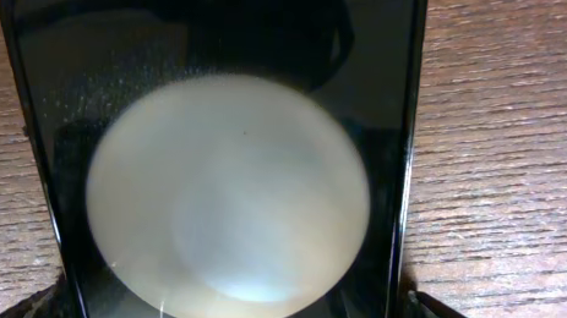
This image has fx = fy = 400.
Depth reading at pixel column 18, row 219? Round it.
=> 0.08 metres.
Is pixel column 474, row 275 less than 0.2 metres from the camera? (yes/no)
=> Yes.
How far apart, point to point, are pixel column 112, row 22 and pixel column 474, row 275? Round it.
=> 0.10 metres.
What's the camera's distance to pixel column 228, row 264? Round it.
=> 0.08 metres.
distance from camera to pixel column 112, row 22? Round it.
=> 0.07 metres.
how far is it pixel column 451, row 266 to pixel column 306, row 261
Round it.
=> 0.04 metres.
